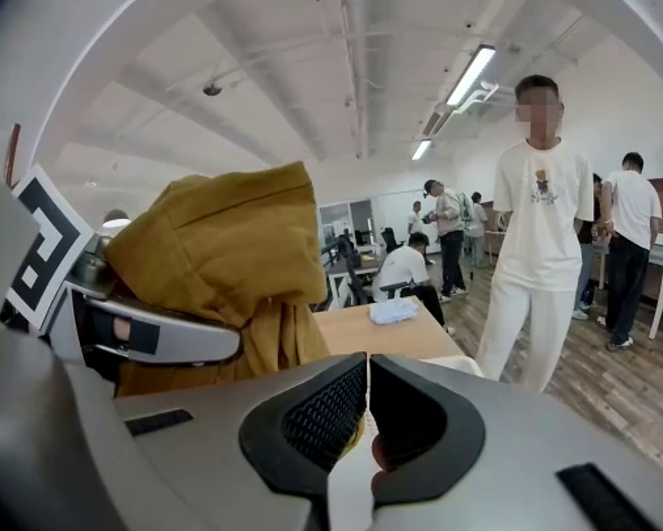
Q: What distance is the folded white cloth near (392, 308) from the camera at?
A: around 90 centimeters
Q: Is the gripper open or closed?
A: The gripper is nearly closed, with only a narrow gap between its jaws.
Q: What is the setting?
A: A large indoor workspace
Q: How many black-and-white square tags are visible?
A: One
Q: Tell me how far into the scene point (497, 118) sits, measured from the camera.
A: around 242 centimeters
